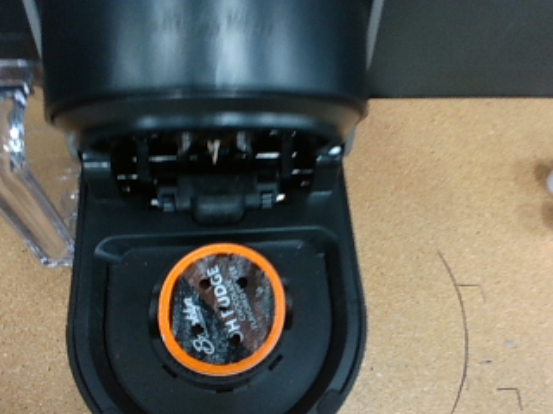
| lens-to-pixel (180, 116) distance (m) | 0.140 |
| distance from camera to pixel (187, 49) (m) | 0.132 |
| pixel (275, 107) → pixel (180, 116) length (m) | 0.025 |
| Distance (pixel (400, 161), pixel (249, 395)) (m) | 0.417 |
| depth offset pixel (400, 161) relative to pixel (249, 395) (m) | 0.373 |
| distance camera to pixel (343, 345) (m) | 0.214 |
